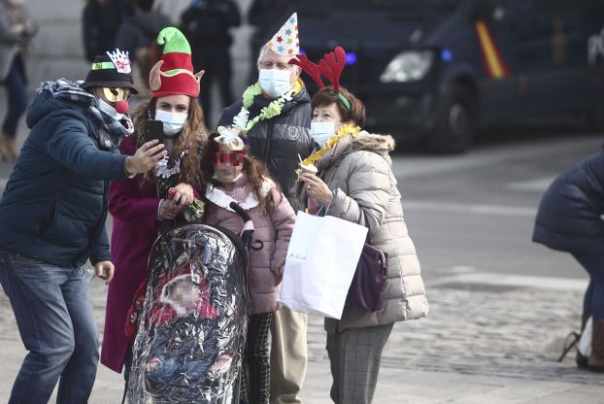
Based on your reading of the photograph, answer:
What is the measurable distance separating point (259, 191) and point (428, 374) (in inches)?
143

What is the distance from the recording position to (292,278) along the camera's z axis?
13124 millimetres

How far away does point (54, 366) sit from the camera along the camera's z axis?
43.2 ft

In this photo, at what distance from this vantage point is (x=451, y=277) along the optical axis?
2260 cm

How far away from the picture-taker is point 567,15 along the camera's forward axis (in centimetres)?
3781

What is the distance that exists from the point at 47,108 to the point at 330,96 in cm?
134

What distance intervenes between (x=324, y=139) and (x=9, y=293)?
1461 mm

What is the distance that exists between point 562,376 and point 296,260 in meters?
4.26

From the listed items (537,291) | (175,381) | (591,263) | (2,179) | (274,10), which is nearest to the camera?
(175,381)

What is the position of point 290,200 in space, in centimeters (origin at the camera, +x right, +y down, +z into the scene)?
(-5, -1, 1466)

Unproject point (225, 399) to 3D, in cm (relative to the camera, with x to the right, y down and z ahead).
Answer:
(-29, 74, 1302)

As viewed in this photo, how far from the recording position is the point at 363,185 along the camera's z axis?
13428 mm

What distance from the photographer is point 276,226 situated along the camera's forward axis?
13.7 meters

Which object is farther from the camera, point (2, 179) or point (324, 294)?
point (2, 179)

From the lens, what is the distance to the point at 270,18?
37659 millimetres

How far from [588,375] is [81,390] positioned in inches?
172

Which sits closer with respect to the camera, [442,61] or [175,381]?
[175,381]

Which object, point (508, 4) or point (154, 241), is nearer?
point (154, 241)

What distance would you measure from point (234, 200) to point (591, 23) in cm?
2521

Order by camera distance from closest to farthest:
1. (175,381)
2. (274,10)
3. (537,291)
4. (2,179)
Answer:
(175,381)
(537,291)
(2,179)
(274,10)

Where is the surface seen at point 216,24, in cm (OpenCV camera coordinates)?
(-95, -195, 3806)

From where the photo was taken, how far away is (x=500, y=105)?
36223 mm

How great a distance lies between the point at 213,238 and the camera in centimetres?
1310
